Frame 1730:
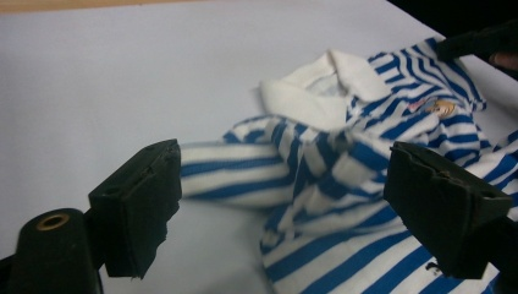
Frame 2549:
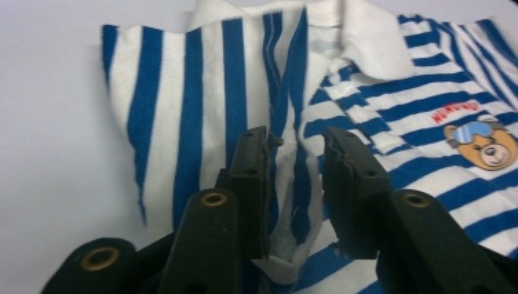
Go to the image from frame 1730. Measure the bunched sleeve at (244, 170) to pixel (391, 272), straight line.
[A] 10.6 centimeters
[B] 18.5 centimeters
[A]
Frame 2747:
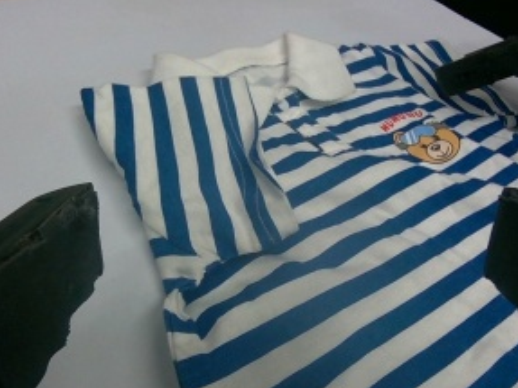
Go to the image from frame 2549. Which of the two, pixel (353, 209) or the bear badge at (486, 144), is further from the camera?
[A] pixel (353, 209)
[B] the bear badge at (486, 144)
[B]
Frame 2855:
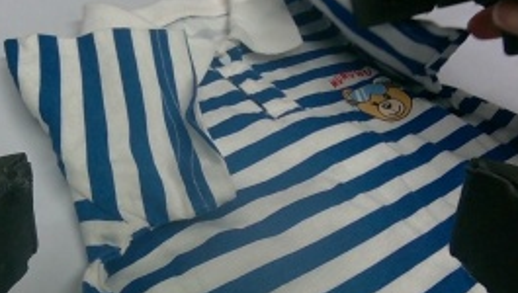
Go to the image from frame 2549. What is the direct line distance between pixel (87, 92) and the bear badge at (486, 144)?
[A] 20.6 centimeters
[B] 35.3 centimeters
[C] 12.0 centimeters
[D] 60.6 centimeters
[A]
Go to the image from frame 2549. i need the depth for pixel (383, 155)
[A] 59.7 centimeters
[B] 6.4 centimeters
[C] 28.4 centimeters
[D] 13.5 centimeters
[D]
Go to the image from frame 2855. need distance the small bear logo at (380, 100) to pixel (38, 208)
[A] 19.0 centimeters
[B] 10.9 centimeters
[A]
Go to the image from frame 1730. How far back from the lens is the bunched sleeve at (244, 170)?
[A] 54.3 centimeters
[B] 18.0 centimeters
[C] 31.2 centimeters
[B]
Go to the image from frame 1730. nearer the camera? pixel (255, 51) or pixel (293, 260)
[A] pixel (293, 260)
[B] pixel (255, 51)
[A]
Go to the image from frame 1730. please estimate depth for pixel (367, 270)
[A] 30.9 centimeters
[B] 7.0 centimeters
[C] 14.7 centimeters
[C]
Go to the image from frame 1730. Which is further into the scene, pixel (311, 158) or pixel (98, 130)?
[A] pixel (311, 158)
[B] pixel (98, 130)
[B]
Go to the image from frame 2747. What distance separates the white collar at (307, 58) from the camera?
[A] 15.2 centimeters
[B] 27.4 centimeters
[B]
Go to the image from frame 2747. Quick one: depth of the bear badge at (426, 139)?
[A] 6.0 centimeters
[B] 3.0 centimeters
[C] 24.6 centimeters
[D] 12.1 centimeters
[C]
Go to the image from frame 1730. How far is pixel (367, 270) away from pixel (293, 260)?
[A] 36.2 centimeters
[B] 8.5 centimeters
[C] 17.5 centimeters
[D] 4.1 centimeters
[D]
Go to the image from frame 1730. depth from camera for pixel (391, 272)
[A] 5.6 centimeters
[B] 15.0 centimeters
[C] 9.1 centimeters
[B]
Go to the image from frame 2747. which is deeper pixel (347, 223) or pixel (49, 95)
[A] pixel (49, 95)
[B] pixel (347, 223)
[A]
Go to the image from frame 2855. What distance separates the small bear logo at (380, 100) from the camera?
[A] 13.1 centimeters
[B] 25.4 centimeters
[B]
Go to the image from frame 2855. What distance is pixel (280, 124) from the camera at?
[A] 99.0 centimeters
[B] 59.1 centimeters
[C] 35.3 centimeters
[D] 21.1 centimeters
[D]
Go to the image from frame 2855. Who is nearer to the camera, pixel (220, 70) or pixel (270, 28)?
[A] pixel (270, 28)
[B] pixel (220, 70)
[B]
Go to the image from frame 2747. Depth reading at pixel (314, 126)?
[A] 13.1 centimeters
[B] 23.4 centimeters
[B]
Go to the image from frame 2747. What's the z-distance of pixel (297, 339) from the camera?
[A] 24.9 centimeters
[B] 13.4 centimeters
[B]
